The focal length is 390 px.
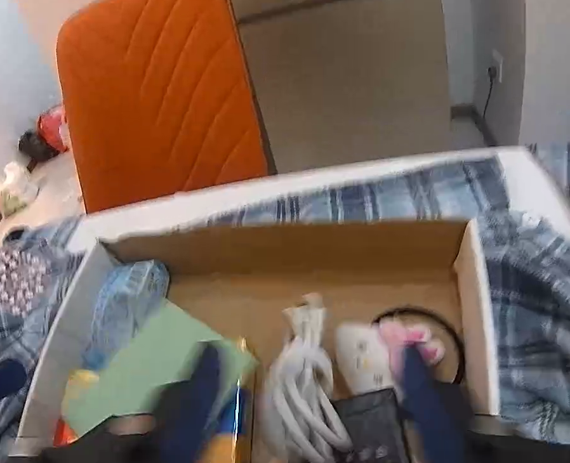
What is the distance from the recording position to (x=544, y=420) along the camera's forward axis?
134mm

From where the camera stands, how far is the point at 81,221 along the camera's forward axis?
36.7cm

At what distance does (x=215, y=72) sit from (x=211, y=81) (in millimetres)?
12

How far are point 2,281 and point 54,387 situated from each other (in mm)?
169

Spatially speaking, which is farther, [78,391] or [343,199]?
[343,199]

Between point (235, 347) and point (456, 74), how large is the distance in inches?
57.75

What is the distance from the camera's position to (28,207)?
83.32 inches

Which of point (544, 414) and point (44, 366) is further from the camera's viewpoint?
point (44, 366)

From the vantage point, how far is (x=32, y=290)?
0.983 feet

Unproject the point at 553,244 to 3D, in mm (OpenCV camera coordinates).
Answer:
(159, 6, 192)

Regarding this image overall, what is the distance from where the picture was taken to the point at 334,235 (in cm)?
20.3

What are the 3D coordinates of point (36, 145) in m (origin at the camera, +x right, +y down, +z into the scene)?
(-1.851, -0.651, 2.423)

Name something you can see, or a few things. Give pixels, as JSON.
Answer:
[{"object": "white coiled cable", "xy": [306, 385]}]

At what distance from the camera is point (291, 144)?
1020 millimetres

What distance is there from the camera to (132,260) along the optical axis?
0.26 meters

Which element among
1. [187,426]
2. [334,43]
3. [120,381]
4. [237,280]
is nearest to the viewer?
[187,426]

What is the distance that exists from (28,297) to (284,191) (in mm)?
248

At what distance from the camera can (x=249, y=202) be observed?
30.4cm
